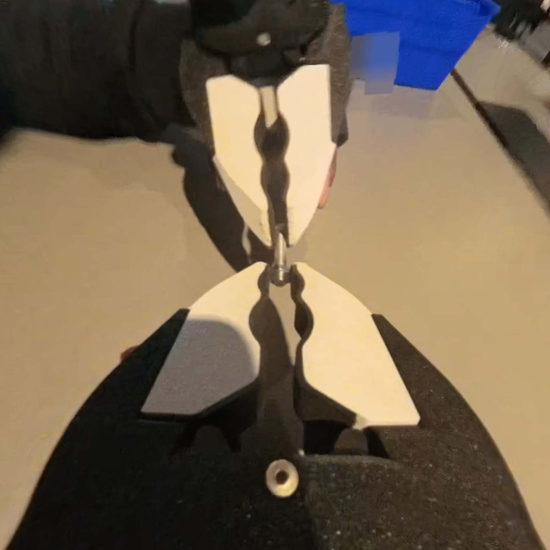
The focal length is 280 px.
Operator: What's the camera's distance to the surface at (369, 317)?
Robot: 9.1 cm
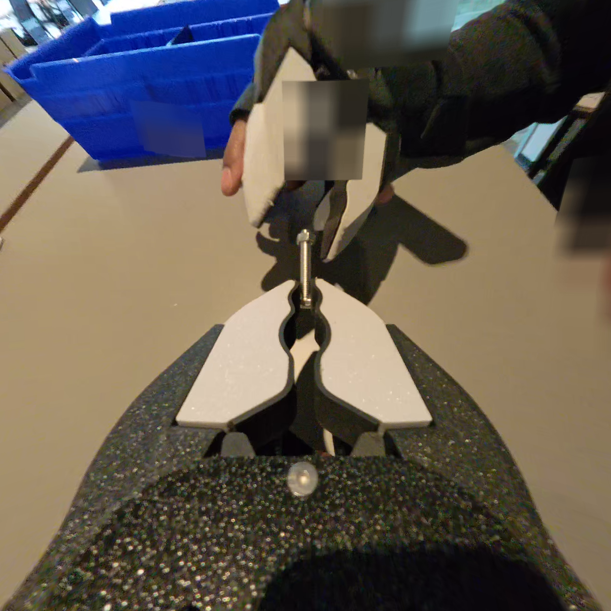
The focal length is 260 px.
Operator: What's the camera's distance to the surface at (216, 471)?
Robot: 5.1 cm
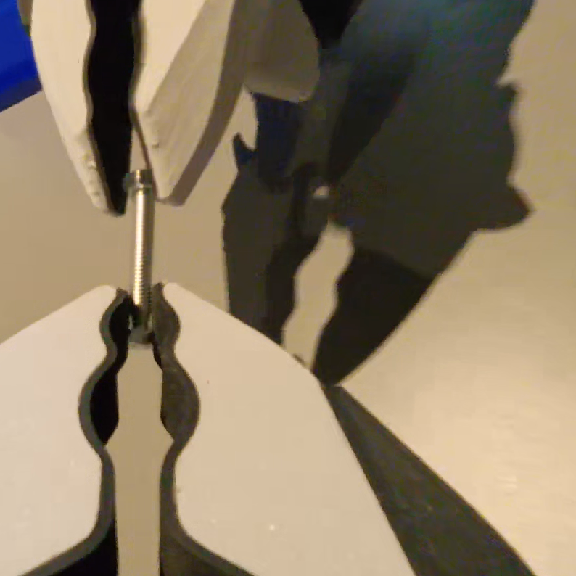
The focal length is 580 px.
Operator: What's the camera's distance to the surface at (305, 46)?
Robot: 16.8 cm
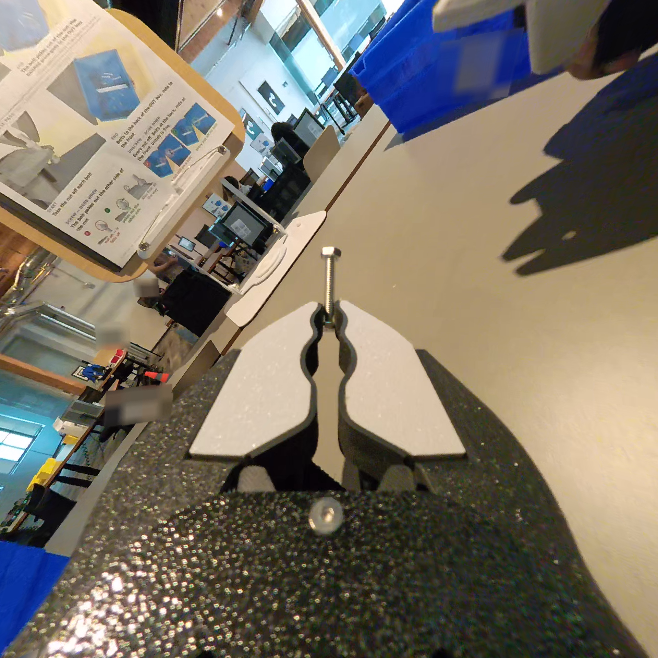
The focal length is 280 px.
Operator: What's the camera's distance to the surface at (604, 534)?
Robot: 8.7 cm
